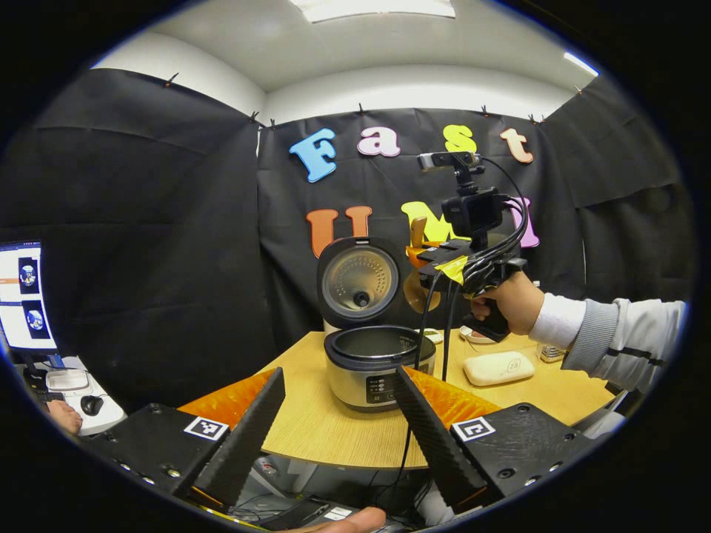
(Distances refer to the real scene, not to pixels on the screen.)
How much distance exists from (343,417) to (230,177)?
1.148m

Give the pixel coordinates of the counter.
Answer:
(335, 426)

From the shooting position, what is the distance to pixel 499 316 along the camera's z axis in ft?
0.906

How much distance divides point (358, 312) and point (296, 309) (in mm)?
646

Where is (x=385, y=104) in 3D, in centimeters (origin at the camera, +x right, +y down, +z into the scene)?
(18.5, -108.1, 107.3)

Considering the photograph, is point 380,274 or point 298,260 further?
point 298,260

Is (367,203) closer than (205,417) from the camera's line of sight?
No

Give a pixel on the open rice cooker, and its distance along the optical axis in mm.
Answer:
(378,363), 377 mm

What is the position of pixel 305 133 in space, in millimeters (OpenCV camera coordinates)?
(-274, -847, 1107)

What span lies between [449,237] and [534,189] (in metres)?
0.611

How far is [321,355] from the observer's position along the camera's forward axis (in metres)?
0.729

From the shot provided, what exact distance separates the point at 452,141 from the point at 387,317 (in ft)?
3.590

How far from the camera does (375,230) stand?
108.1cm

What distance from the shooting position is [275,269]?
1110 millimetres

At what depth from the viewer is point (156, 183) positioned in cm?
60.8

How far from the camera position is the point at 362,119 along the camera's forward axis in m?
1.084

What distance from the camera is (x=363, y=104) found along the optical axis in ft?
3.575

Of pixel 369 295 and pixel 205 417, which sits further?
pixel 369 295

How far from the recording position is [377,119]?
1.073 meters
